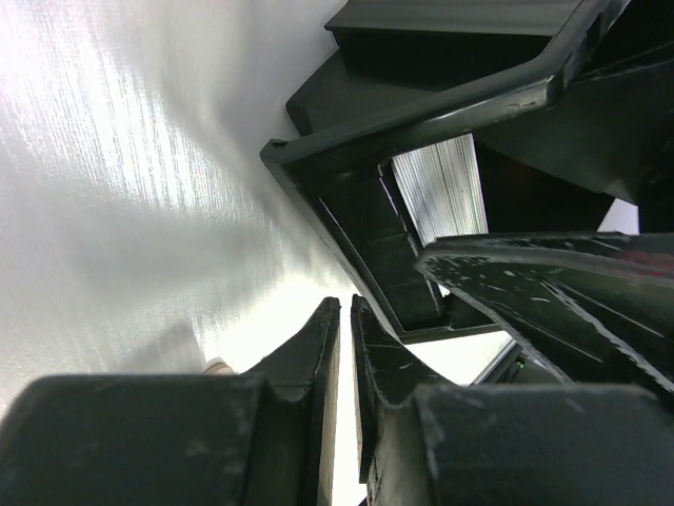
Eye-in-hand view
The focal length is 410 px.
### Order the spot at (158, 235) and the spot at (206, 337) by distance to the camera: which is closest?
the spot at (158, 235)

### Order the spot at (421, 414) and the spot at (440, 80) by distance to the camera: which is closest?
the spot at (421, 414)

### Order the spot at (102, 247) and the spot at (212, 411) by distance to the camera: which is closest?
the spot at (212, 411)

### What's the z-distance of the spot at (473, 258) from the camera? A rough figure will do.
roughly 4 inches

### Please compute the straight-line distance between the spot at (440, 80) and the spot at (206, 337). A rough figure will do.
roughly 4 inches

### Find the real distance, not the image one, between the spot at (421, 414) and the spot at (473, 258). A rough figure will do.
roughly 3 inches

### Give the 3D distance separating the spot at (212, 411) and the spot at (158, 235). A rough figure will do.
roughly 4 inches

